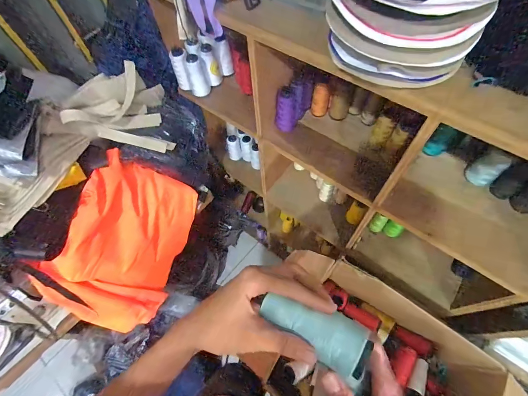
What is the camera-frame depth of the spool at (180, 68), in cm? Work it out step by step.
Edges: (176, 46), (183, 90)
Actual size across the view ~ 12.6 cm
Apparent size = sqrt((183 - 176)**2 + (90 - 46)**2) = 45 px
Focal length ~ 270 px
Depth = focal length * actual size / apparent size = 270 * 12.6 / 45 = 75.6 cm
